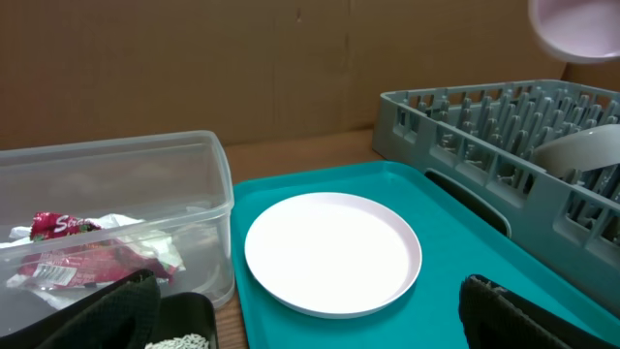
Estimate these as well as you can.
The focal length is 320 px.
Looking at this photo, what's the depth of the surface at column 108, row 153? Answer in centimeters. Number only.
35.9
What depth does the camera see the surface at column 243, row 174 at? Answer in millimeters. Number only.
512
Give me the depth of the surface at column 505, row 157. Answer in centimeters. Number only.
36.1
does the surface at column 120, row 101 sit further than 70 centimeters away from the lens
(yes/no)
no
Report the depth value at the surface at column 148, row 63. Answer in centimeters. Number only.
50.1
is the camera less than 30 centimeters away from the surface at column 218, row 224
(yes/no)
yes
